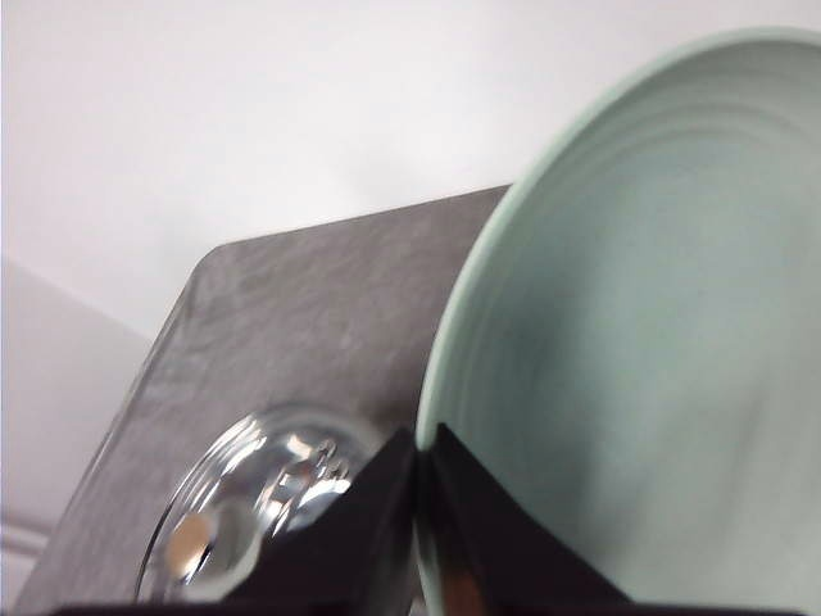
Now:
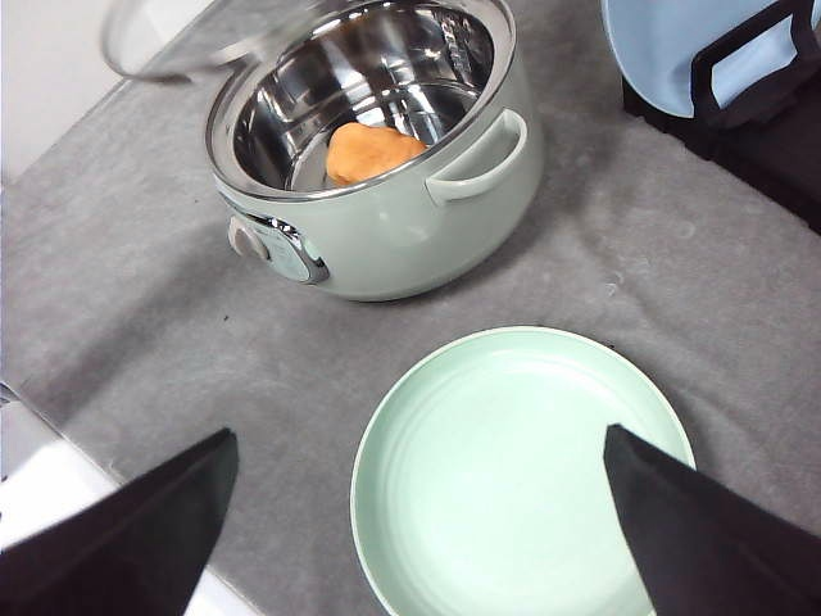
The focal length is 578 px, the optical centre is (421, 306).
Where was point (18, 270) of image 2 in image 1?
out of view
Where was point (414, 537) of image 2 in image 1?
out of view
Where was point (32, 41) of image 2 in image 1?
[23, 391]
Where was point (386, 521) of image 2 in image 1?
out of view
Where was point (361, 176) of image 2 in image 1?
out of view
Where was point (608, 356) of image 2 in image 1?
out of view
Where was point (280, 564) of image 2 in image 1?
out of view
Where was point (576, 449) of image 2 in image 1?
out of view
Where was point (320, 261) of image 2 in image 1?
out of view
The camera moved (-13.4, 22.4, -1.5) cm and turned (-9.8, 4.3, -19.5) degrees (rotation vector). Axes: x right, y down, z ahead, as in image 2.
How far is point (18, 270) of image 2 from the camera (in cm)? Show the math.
In image 1: out of view, so can't triangulate
Depth ≈ 66.0 cm
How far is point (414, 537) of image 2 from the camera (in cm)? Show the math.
In image 1: out of view, so can't triangulate
Depth ≈ 35.4 cm
